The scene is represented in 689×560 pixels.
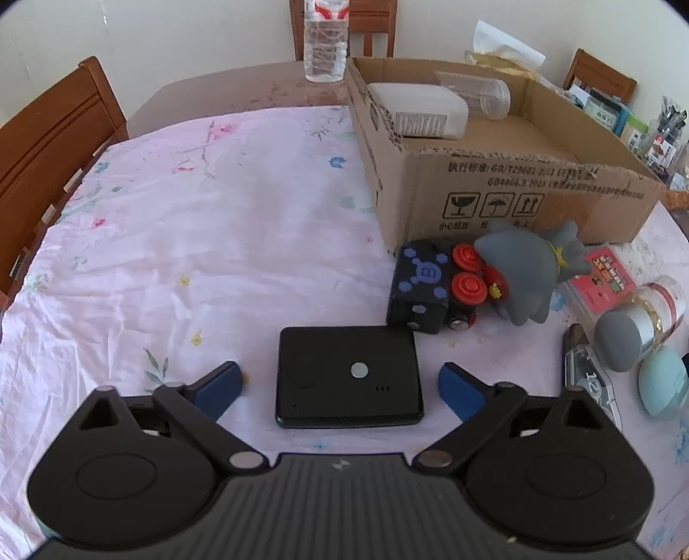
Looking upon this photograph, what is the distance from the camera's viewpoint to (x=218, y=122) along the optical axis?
315 millimetres

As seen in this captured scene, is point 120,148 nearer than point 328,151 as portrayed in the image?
No

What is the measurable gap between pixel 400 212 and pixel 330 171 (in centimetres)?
11.1

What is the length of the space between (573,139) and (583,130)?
0.020 metres

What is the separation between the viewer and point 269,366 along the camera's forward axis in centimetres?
15.2

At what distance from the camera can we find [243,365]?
15.2cm

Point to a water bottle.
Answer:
(325, 38)

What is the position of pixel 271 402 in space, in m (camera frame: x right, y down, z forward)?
(-0.032, 0.053, 0.141)

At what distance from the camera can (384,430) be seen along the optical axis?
0.136 meters

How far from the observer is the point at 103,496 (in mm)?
38

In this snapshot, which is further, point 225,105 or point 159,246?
point 225,105

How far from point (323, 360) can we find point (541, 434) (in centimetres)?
10.3

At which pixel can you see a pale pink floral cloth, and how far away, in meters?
(193, 224), 0.210 meters

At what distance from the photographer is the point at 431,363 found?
0.156 metres

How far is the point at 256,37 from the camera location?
34.98 inches

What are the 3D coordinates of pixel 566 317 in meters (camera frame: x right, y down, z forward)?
(0.147, 0.018, 0.171)

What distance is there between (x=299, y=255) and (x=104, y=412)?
0.143 meters

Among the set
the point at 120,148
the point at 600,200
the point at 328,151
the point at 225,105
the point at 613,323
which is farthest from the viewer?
the point at 225,105

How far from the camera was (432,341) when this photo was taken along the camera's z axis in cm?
16.3
